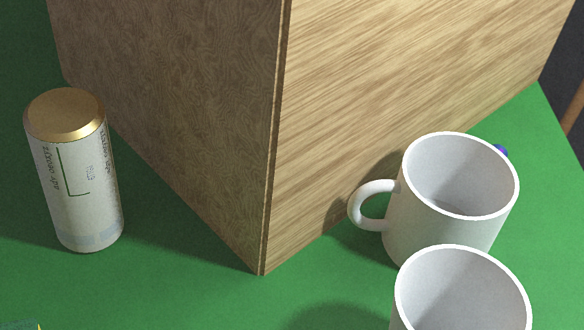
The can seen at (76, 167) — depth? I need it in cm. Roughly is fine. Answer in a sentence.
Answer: I'd estimate 44 centimeters.
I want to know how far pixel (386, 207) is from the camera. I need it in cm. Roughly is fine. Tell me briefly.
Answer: Roughly 58 centimeters.
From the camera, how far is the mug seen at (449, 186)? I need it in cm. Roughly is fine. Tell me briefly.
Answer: 57 centimeters or so.
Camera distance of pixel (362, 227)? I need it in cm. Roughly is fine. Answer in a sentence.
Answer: That's 53 centimeters.
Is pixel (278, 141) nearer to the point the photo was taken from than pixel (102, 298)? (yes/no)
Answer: Yes.
